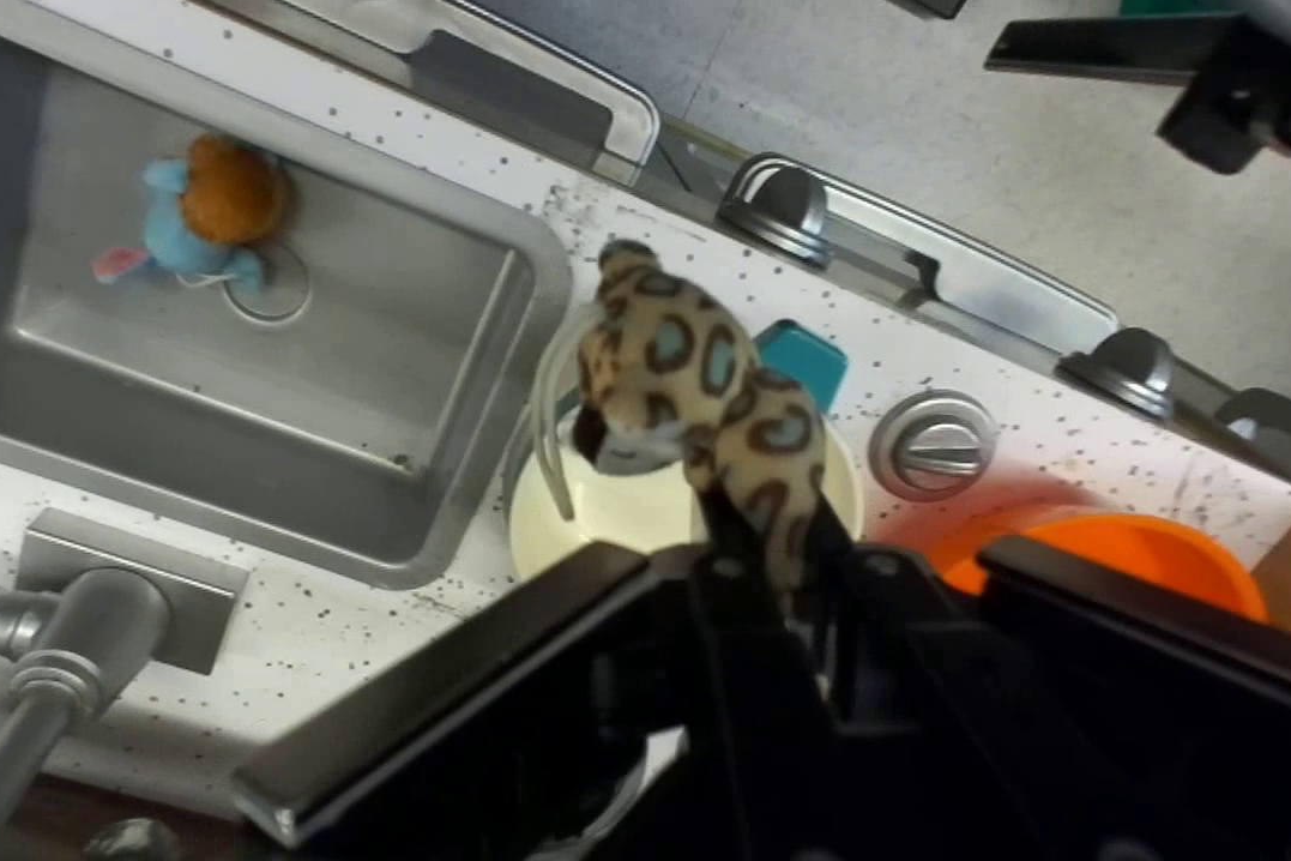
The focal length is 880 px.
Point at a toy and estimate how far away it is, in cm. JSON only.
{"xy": [215, 187], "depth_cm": 35.7}
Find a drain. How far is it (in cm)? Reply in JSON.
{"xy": [273, 301], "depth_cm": 41.9}
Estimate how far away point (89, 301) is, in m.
0.417
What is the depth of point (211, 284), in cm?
41.5
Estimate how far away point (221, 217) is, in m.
0.362
